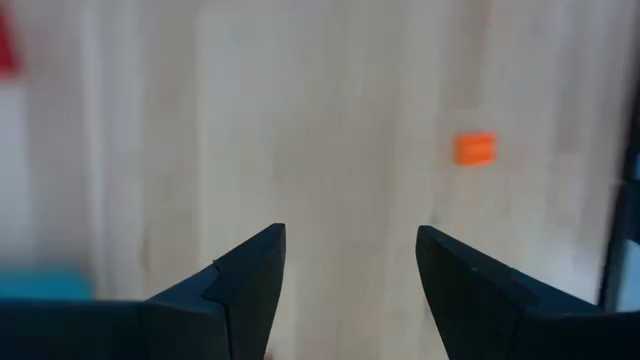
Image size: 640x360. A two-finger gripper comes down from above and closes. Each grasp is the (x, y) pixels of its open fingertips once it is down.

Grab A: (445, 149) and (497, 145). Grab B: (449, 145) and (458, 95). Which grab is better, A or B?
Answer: A

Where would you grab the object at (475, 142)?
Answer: [[467, 174], [476, 125]]

